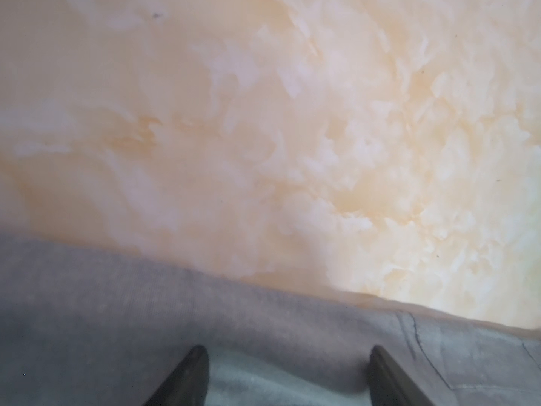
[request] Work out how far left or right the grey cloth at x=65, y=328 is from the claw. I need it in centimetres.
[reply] It's 6.5 cm to the left.
